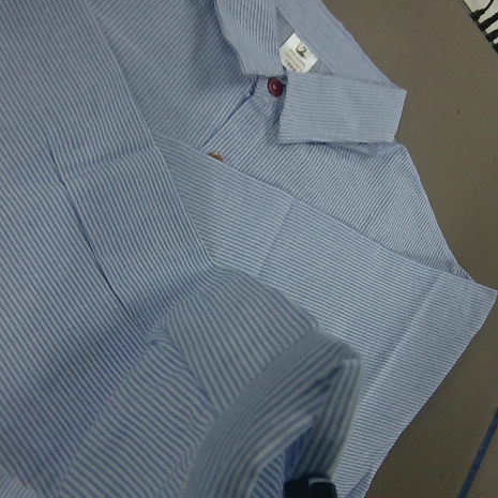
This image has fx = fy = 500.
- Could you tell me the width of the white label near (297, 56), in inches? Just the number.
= 1.0
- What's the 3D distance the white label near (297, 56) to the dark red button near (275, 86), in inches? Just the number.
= 1.2
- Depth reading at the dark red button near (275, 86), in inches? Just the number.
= 13.6
